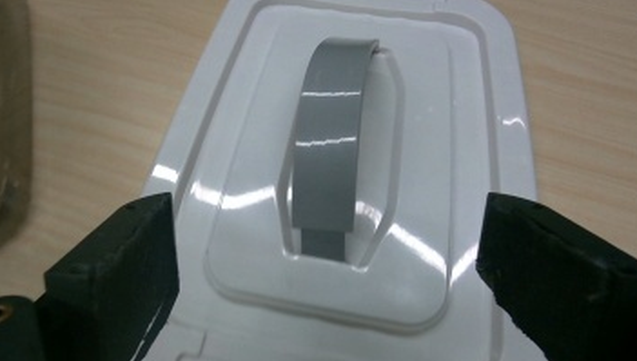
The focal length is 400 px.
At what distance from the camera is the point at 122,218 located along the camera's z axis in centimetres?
7.9

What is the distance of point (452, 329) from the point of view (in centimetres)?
15.8

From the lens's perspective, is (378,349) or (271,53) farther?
(271,53)

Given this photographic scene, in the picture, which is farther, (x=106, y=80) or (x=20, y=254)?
(x=106, y=80)

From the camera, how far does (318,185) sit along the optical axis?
14.7cm

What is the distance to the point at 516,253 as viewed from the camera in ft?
0.282

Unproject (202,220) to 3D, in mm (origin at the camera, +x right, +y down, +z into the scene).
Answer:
(-53, 18, 176)

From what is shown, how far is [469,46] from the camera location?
24.2 cm

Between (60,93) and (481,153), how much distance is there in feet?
0.743

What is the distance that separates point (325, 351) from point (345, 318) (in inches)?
0.59

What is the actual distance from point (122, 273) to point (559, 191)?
193mm

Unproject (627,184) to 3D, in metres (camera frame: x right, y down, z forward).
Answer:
(0.146, 0.002, 0.195)

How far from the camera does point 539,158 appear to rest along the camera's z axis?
201 mm

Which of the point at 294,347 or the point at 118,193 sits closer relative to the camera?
the point at 294,347

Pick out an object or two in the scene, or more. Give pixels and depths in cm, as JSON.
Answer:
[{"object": "lid", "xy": [345, 187], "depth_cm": 14.6}, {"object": "grey handle", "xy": [331, 155], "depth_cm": 14.6}]

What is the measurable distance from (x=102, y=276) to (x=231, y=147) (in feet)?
0.455

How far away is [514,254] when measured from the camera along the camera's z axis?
86 millimetres

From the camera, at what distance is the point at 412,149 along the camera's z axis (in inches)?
7.91
